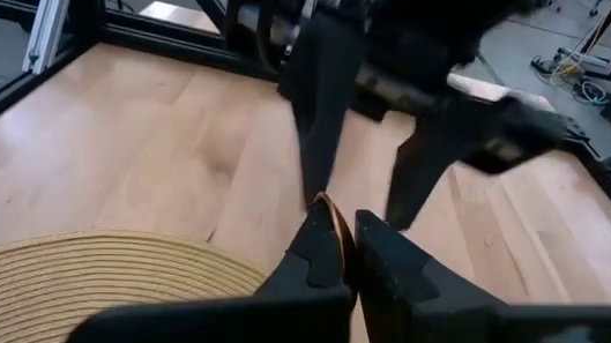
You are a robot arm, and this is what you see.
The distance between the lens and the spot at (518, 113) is 18.1 centimetres.
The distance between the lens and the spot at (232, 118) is 44.3 centimetres.
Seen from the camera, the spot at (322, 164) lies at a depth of 16.8 centimetres.
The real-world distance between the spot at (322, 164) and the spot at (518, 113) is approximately 10.1 centimetres.
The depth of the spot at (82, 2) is 47.8 centimetres.
